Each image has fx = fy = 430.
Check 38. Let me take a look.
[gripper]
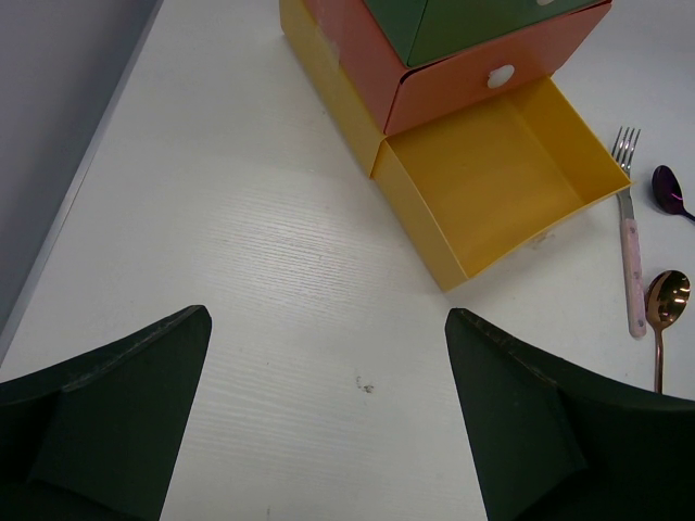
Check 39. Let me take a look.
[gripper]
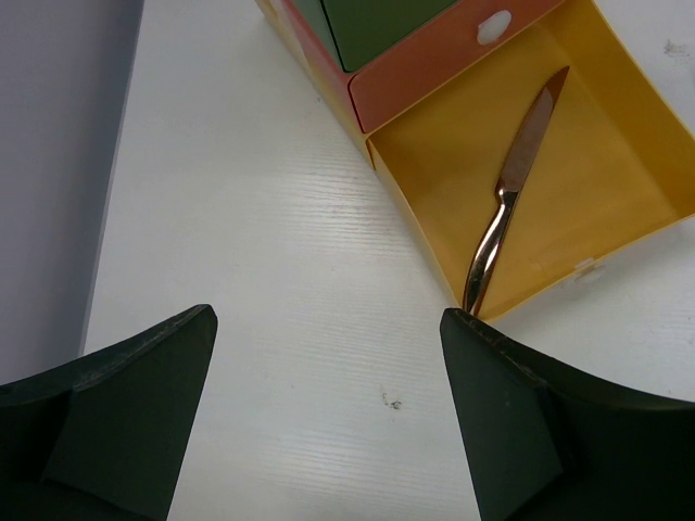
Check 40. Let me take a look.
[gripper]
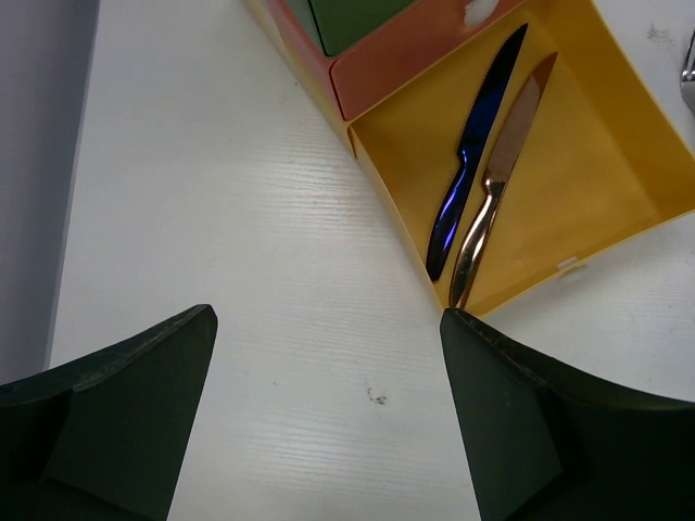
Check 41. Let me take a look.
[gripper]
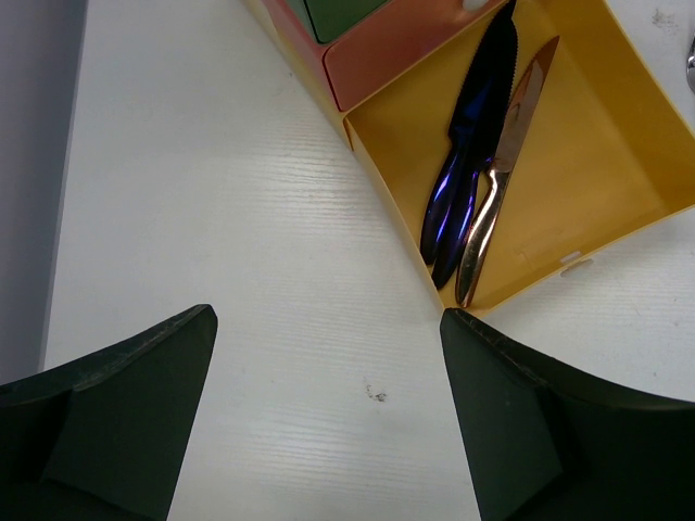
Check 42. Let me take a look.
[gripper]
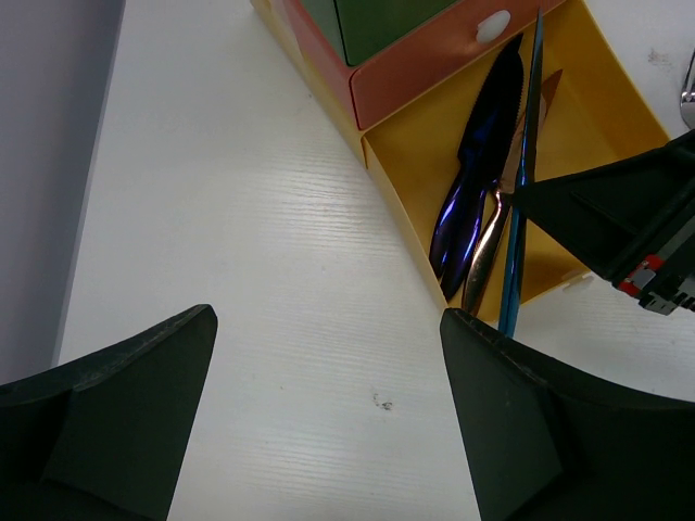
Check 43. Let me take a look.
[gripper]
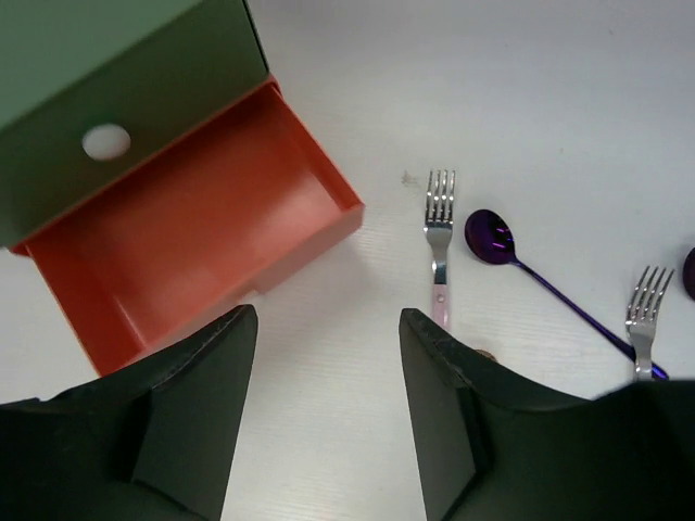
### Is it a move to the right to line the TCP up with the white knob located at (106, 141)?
no

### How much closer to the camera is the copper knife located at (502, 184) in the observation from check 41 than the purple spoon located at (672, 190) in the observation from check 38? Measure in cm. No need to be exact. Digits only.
10

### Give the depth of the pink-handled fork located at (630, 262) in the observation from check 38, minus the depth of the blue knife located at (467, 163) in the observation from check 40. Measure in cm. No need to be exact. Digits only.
7

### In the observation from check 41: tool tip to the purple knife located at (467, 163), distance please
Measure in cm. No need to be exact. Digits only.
22

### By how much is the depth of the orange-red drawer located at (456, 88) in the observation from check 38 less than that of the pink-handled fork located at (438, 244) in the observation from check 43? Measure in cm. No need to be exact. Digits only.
6

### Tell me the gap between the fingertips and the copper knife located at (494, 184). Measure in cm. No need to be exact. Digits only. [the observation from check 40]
23

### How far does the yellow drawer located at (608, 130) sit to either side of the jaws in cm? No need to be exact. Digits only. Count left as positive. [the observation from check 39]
-21

